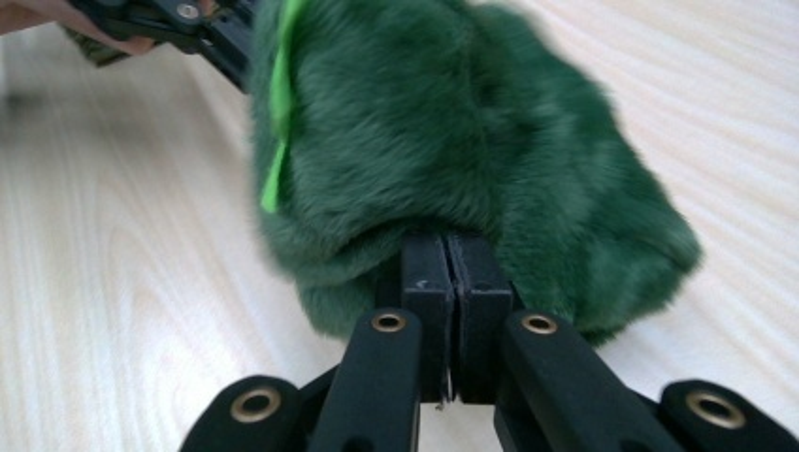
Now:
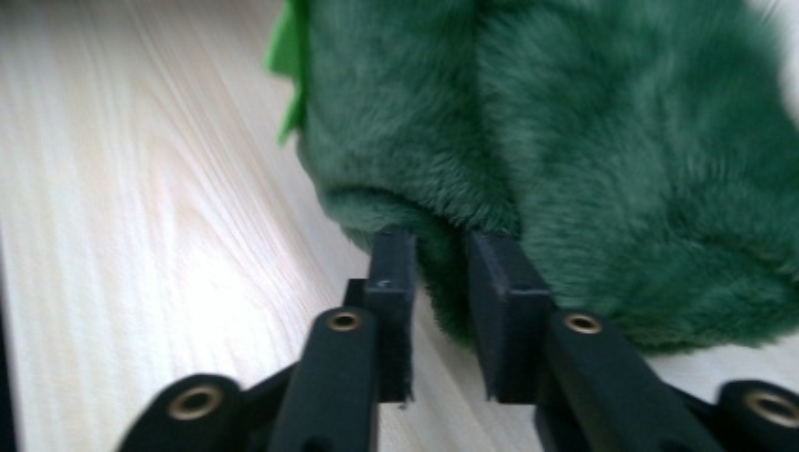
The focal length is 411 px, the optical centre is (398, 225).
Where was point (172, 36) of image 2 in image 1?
[137, 139]
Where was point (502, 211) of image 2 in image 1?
moved
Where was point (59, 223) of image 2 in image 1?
[23, 312]
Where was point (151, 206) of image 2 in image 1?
[111, 291]
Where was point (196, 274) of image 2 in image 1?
[149, 350]
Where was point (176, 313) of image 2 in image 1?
[128, 388]
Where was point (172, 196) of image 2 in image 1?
[130, 281]
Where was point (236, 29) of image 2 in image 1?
[193, 130]
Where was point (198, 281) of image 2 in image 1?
[150, 357]
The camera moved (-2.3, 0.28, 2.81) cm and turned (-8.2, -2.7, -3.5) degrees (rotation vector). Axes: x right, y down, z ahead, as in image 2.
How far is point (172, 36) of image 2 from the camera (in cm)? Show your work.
In image 1: (137, 139)
Lens distortion: small
With the camera's turn undone = (137, 139) rotated by (8.2, 2.7, 3.5) degrees = (160, 63)
Disparity in y = 63 - 36 = 27 px
Pixels from centre = 63 - 225 = -162 px
Depth = (focal length · move down - pixels from centre · move ahead) / disparity = (411 · 0.28 - (-162) · 2.81) / 27 = (115.08 - (-455.22)) / 27 = 570.3 / 27 = 21.1 cm
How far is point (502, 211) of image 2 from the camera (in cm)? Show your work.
In image 1: it moved, so can't triangulate
Depth ≈ 9.4 cm
